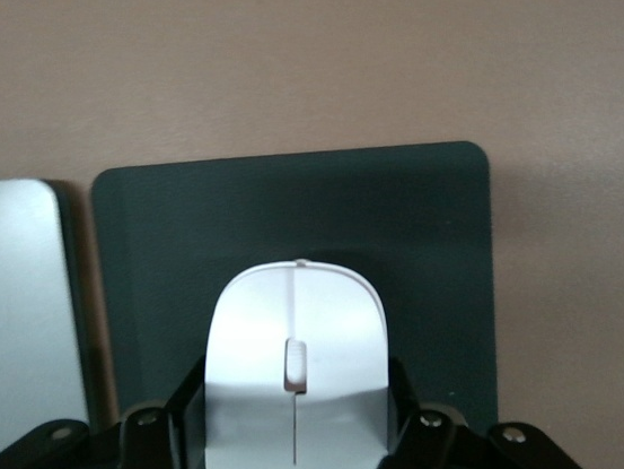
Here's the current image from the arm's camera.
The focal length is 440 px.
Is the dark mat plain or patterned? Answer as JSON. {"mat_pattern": "plain"}
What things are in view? A computer mouse, a dark mat, a flat silvery object with a rounded corner, and black gripper parts are in view on a tan surface.
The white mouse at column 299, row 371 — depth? 5.1in or so.
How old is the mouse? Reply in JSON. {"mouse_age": null, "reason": "can't tell from a photo"}
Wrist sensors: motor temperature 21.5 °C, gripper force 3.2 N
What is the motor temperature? The motor temperature is 21.5 °C.
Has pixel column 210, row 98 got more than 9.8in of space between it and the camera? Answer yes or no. No
